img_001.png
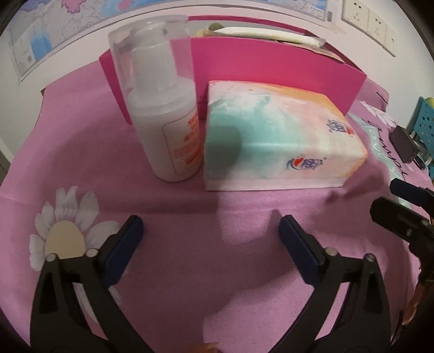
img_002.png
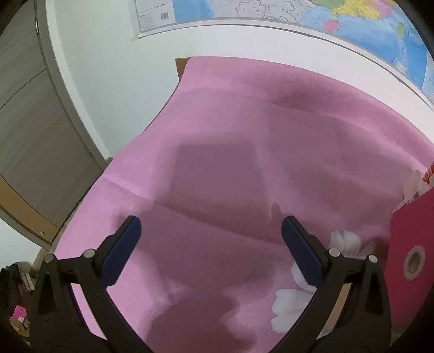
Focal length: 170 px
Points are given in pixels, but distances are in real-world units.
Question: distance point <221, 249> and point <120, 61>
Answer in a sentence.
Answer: distance from point <221, 249> to point <120, 61> is roughly 0.626 meters

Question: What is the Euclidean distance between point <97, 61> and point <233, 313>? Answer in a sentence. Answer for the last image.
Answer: As the crow flies, point <97, 61> to point <233, 313> is 0.826 meters.

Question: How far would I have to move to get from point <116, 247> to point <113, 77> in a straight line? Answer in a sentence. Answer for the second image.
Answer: The segment joining point <116, 247> and point <113, 77> has a length of 0.671 meters.

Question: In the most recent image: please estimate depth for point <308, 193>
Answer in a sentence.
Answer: Point <308, 193> has a depth from the camera of 0.145 meters.

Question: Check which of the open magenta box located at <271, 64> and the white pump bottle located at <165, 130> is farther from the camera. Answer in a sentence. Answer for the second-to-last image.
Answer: Of the open magenta box located at <271, 64> and the white pump bottle located at <165, 130>, the one farther from the camera is the open magenta box.

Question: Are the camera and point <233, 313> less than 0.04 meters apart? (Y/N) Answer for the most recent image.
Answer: N

